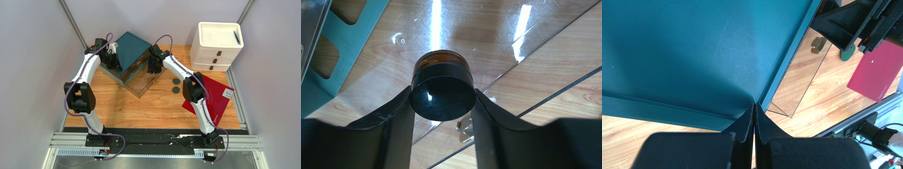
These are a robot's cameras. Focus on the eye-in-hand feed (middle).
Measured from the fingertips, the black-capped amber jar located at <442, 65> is 0.036 metres away.
